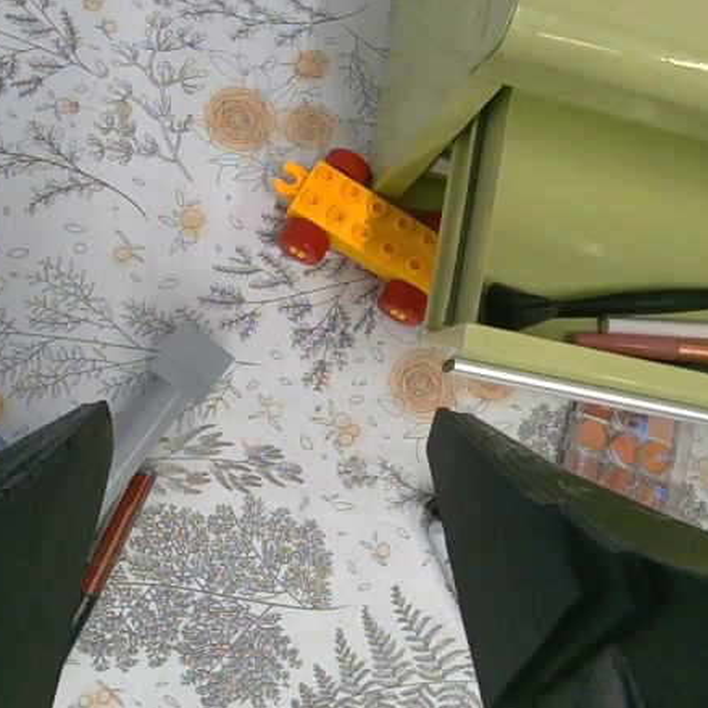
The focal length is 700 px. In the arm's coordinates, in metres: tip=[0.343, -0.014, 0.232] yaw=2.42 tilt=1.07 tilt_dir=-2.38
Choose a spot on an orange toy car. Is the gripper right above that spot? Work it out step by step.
Orange toy car: at (342, 220)
Spot straight below the gripper: (205, 457)
Offset right in the image: about 0.066 m
Offset up in the image: about 0.122 m
Image right, in the arm's axes = (cos(yaw), sin(yaw)) = (cos(2.42), sin(2.42)) = (-0.751, 0.661)
Image up, in the arm's axes = (-sin(yaw), cos(yaw)) = (-0.661, -0.751)
Move = offset right * image right + offset up * image up = 0.066 * (-0.751, 0.661) + 0.122 * (-0.661, -0.751) = (-0.130, -0.048) m
Target = tip + move = (0.343, -0.014) + (-0.130, -0.048) = (0.213, -0.062) m
Length of the move = sqrt((-0.130)^2 + (-0.048)^2) = 0.139 m
Lined up (within 0.02 m)? 0.139 >= 0.02, so no
